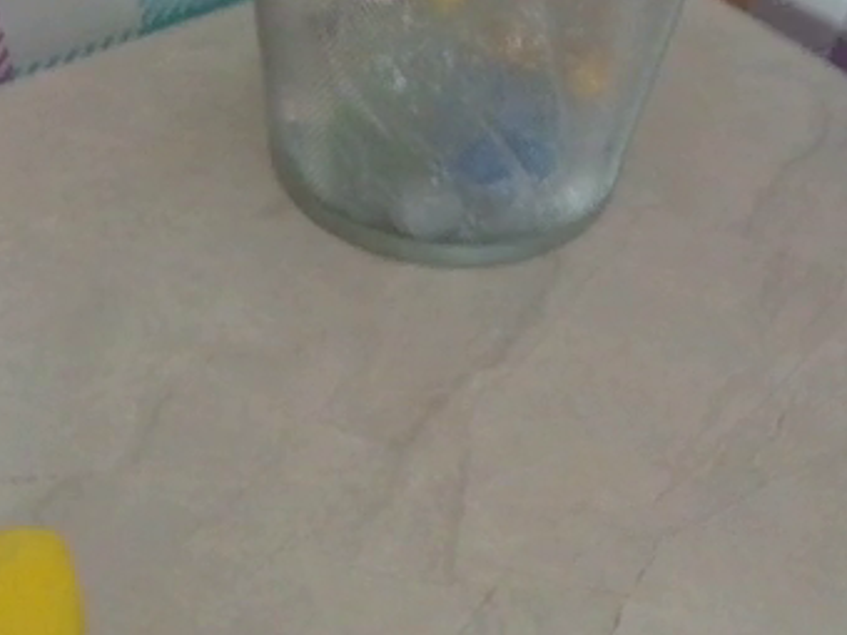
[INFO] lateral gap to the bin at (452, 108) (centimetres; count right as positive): -5
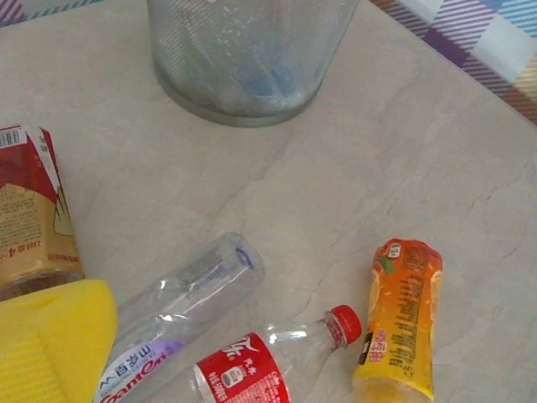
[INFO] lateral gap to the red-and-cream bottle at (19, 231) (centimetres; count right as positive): -22
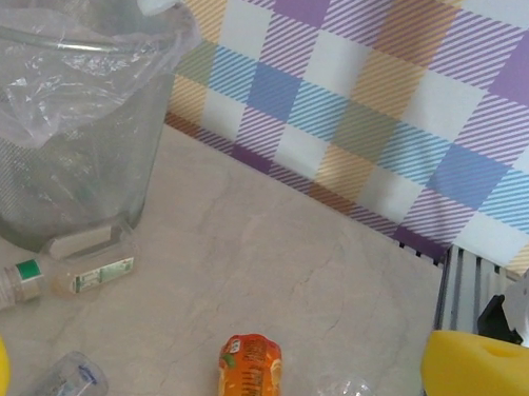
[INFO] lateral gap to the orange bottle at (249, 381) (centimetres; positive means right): +3
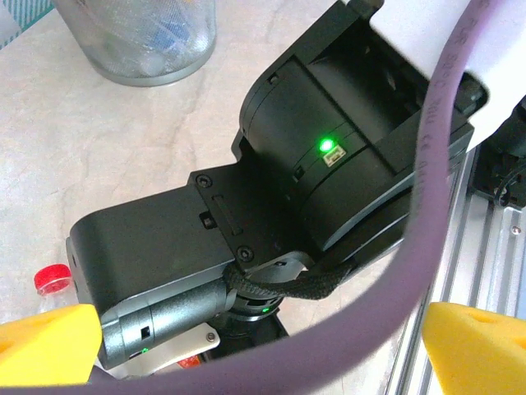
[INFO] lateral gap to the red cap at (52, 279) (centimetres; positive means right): -21
